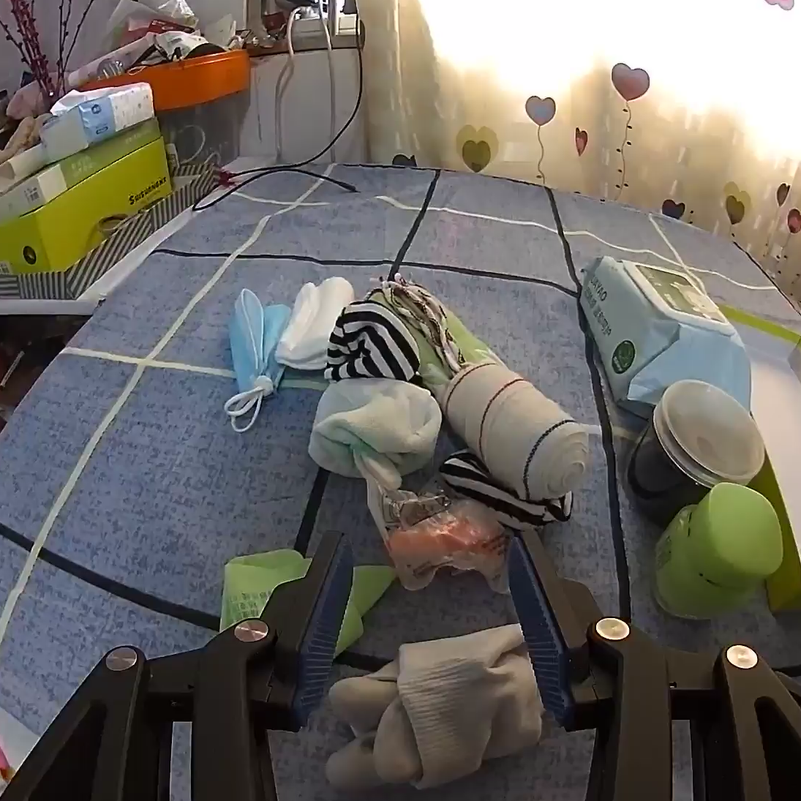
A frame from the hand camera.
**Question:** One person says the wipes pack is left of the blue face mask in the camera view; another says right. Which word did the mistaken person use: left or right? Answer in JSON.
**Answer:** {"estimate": "left"}

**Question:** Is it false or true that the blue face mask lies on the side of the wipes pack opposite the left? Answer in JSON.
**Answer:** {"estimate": "false"}

